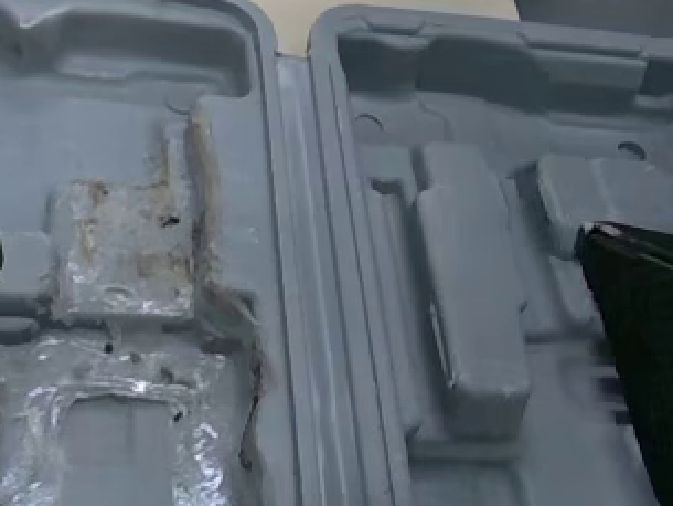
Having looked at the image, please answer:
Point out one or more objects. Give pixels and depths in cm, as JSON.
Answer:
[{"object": "moulded tray", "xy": [186, 381], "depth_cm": 16.9}]

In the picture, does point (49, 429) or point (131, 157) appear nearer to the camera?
point (49, 429)

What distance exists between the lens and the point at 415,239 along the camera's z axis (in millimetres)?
188

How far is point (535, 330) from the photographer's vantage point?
0.628ft

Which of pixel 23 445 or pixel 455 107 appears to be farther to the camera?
pixel 455 107

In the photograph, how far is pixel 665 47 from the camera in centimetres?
23.2

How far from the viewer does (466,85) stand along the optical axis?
0.228m

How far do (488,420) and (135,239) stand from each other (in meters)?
0.078

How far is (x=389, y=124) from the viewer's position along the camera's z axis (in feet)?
0.726

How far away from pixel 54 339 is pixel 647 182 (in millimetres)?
137

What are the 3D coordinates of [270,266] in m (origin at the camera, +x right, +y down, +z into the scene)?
(-0.014, 0.003, 0.170)

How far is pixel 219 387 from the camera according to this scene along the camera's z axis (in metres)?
0.170

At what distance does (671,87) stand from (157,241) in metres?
0.145

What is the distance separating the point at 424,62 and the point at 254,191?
6.8 centimetres

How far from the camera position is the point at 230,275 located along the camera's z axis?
167 millimetres

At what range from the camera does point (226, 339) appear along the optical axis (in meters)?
0.171

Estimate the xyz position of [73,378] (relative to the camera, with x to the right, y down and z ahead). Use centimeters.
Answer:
(-5.1, 2.4, 16.3)
